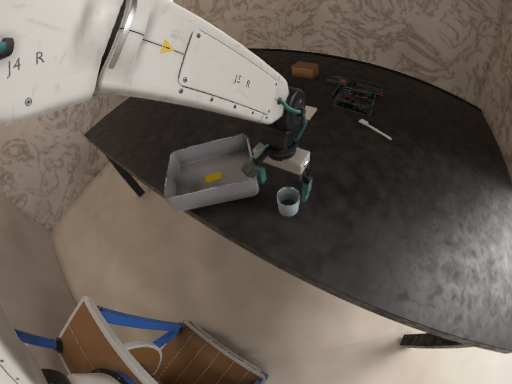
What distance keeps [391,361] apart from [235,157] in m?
1.36

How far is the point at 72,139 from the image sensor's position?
1623mm

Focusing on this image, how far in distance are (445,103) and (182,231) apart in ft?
6.51

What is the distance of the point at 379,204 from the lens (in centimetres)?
49.5

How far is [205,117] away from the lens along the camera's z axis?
0.87 meters

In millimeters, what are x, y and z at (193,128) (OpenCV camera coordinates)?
(-268, -273, 831)

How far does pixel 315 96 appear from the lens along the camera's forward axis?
2.849 ft

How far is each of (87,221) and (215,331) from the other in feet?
5.66

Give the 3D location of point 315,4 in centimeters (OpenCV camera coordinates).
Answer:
(45.4, -143.2, 106.8)

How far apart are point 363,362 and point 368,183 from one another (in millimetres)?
1024

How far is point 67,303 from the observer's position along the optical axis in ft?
3.23

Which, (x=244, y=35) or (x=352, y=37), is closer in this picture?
(x=352, y=37)

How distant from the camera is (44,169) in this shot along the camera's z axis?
1.41 metres

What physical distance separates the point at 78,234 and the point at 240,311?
1834 mm

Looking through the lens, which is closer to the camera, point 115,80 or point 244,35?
point 115,80

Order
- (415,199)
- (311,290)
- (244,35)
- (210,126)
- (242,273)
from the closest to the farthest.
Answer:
(415,199) < (210,126) < (311,290) < (242,273) < (244,35)

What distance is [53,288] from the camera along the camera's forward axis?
95.7 centimetres

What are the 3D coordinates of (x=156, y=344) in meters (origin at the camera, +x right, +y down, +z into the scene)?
(-0.476, 0.730, 0.718)

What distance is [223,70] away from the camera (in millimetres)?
161

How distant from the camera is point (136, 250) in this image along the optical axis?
4.532 ft

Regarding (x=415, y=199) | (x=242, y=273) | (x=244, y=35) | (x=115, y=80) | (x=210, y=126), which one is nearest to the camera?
(x=115, y=80)

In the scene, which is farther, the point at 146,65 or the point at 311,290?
the point at 311,290

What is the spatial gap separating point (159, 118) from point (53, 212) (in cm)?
213.5
